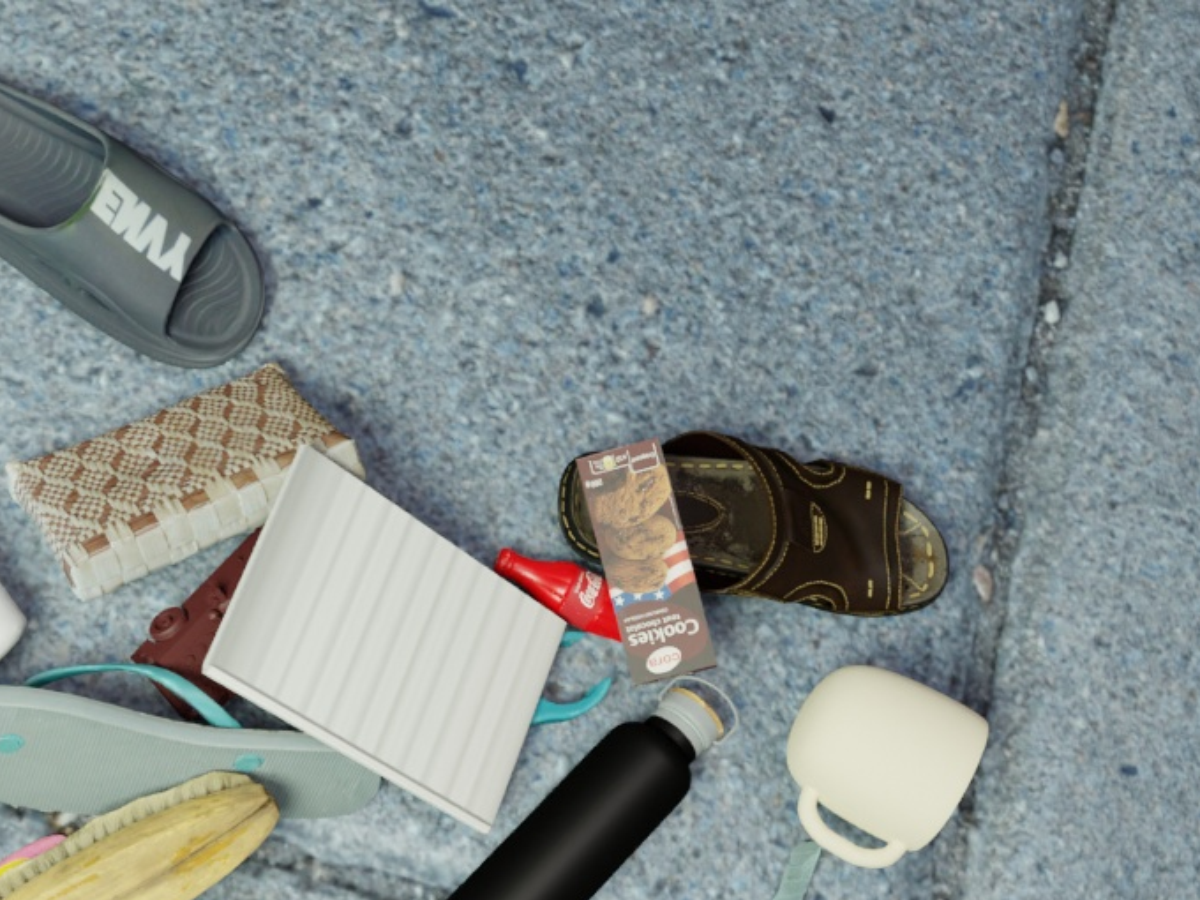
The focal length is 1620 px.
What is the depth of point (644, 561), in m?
0.966
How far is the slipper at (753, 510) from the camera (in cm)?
103.2
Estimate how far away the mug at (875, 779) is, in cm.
100.3
